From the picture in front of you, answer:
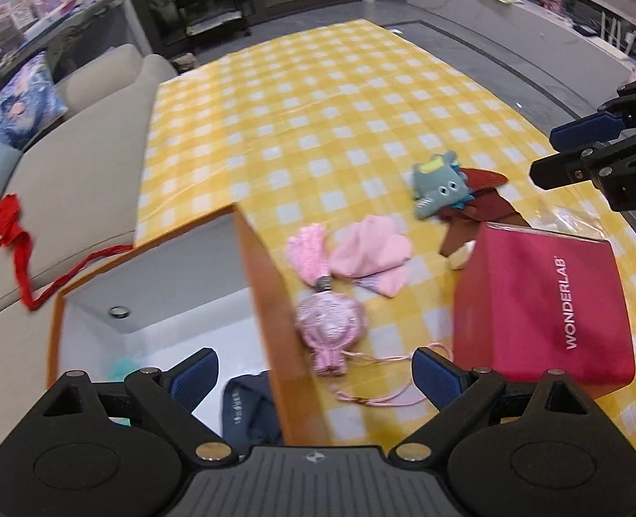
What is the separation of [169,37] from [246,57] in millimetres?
1938

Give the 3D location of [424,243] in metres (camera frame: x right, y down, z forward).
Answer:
(0.117, -0.017, 0.361)

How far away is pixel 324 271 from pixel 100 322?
0.853ft

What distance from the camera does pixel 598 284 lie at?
7.23 inches

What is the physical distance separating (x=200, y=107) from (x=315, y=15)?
81.90 inches

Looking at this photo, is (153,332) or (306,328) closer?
(306,328)

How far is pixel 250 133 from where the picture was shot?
527mm

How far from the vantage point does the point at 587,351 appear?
0.530 ft

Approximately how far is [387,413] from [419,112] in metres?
0.447

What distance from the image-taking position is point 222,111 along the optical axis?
0.589 metres

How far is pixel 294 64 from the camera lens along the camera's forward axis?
2.176 feet

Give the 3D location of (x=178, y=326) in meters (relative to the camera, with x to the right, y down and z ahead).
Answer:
(-0.156, 0.075, 0.352)

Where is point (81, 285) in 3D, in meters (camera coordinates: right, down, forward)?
(-0.232, 0.024, 0.275)

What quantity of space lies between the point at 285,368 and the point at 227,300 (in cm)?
16.4

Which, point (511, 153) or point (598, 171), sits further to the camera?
point (511, 153)

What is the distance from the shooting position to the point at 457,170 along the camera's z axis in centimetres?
38.4

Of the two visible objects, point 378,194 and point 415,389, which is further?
point 378,194

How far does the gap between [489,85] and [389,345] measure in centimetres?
146.1

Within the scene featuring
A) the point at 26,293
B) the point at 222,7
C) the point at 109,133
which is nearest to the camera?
the point at 26,293

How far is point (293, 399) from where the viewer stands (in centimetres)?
19.8

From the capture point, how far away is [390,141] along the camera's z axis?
46.4cm

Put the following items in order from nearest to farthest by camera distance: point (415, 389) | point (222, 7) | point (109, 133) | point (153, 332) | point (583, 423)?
1. point (583, 423)
2. point (415, 389)
3. point (153, 332)
4. point (109, 133)
5. point (222, 7)

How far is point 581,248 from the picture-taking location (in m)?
0.201
